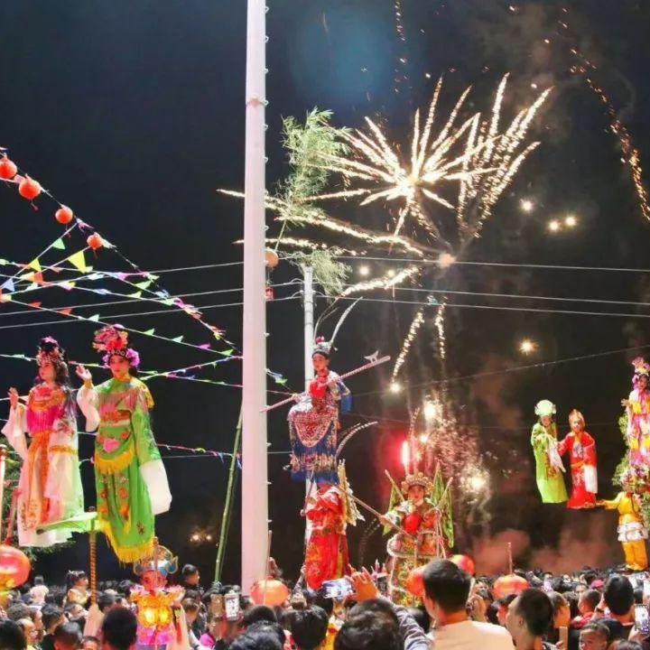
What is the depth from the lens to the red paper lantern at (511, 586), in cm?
735.9
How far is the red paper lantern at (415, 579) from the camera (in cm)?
740.6
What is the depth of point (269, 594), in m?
7.828
